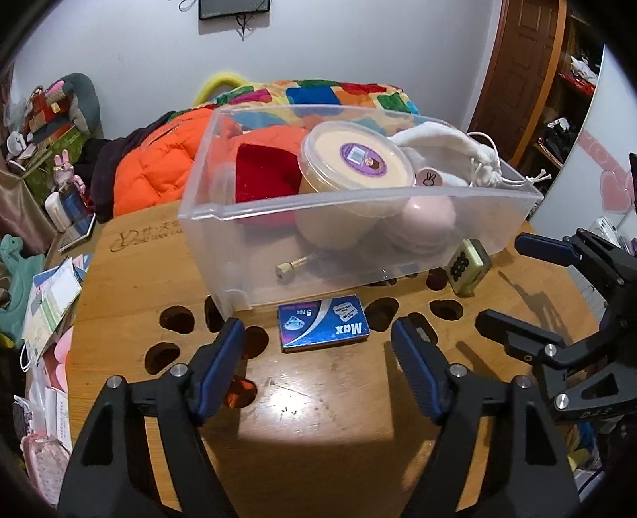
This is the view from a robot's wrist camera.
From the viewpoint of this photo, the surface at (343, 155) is 12.5cm away.
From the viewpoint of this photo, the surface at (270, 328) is 13.3cm away.
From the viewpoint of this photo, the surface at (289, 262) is 11.2cm away.
